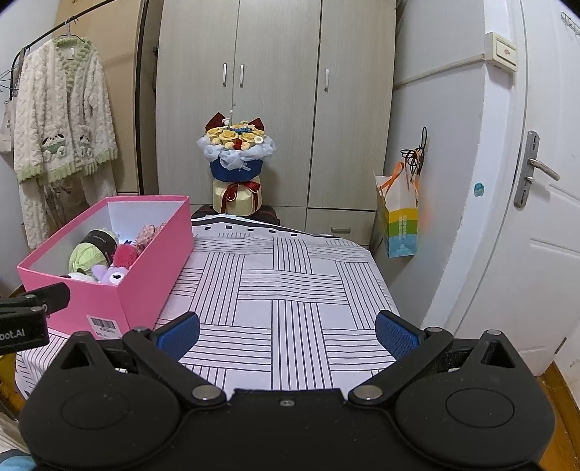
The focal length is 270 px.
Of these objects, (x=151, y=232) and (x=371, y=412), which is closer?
(x=371, y=412)

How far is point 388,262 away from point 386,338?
1102 millimetres

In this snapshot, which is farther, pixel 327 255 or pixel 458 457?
pixel 327 255

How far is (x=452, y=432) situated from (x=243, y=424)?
0.043 m

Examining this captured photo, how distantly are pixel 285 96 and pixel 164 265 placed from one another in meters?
0.936

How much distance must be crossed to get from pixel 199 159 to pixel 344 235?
0.776 m

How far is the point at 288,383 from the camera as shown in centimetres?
28.3

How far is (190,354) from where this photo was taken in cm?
30.8

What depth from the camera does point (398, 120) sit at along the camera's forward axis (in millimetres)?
1093

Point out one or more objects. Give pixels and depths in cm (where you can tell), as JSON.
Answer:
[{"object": "wardrobe", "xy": [276, 90], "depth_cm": 103.8}, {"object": "red pompom", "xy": [125, 255], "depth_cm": 37.8}, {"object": "paper bag", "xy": [399, 225], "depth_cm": 84.5}, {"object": "robe", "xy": [60, 137]}, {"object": "bouquet", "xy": [236, 159], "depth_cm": 88.5}, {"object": "pink box", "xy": [144, 277], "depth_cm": 31.3}]

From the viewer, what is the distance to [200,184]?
1.185 meters

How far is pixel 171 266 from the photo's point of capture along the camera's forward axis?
16.28 inches

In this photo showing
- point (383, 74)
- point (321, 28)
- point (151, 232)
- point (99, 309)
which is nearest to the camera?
point (99, 309)

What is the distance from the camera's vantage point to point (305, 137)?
1.137 meters

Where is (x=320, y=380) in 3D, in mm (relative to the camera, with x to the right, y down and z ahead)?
(37, 169, 289)

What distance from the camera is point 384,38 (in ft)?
3.096

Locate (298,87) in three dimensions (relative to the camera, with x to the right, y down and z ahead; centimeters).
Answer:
(3.6, -62.2, 104.0)

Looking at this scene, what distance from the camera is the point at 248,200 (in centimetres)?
101.7
